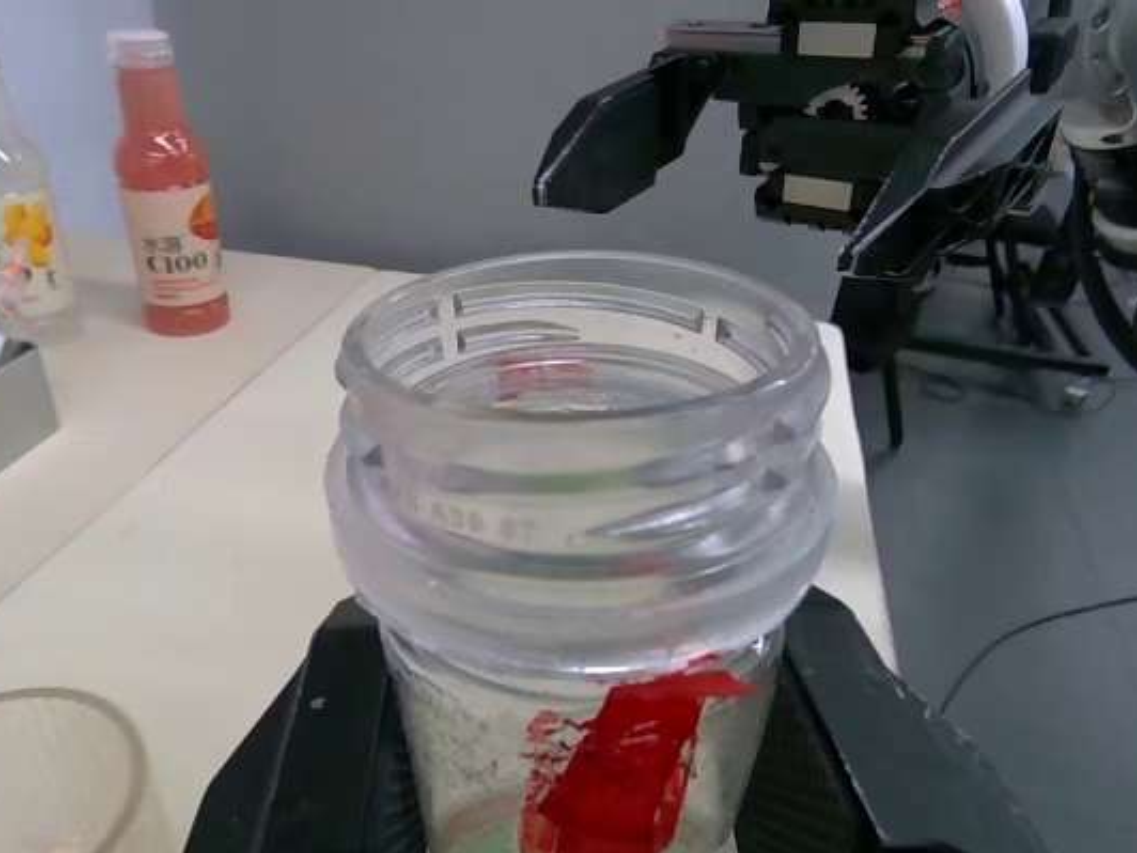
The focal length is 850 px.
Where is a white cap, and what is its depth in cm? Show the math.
Location: (133, 48)
Endpoints: (107, 48), (172, 48)
Size in the image = 172 - 107 = 65 px
True size ≈ 4.0 cm
Depth = focal length × true size / size in the image = 850 × 4.0 / 65 = 52.3 cm
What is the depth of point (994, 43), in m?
0.192
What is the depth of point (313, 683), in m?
0.070
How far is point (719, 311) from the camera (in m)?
0.070
